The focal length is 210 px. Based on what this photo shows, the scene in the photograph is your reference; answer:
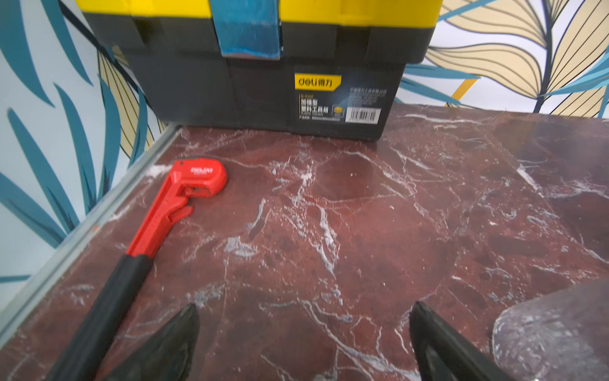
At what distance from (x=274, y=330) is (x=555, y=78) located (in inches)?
22.23

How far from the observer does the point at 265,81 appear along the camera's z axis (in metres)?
0.253

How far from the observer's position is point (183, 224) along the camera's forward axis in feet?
0.696

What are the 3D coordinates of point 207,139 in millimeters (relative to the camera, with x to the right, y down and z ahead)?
(-137, -66, 301)

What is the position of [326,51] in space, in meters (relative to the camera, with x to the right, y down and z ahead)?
(0.023, -0.131, 0.216)

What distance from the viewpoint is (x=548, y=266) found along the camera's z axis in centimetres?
19.1

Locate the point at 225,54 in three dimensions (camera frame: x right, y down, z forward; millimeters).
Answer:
(-84, -136, 228)

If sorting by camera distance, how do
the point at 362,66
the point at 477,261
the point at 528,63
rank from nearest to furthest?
the point at 477,261
the point at 362,66
the point at 528,63

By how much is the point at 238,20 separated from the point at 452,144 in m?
0.306

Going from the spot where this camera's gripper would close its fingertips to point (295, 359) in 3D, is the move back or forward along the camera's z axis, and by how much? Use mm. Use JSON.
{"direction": "forward", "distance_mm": 51}

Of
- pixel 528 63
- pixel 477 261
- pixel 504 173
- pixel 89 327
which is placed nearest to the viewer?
pixel 89 327

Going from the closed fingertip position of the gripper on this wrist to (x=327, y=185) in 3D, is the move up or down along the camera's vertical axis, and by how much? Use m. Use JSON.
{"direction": "up", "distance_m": 0.055}

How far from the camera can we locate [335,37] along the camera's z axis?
0.676ft

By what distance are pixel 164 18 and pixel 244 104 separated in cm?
10.6

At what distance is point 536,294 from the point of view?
176mm

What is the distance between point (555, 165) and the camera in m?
0.280

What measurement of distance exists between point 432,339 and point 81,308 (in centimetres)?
23.8

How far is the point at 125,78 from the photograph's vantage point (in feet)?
1.023

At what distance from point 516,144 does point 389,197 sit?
0.233 m

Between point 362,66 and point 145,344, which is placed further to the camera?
point 362,66

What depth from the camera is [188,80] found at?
0.863ft

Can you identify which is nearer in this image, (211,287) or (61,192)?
(211,287)

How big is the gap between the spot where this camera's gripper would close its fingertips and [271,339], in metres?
0.081

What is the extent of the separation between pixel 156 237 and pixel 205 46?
0.189m

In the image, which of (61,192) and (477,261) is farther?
(61,192)

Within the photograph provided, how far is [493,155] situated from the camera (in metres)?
0.290

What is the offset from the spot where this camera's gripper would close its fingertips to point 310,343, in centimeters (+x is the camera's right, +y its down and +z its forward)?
(0.4, 5.2, 5.7)
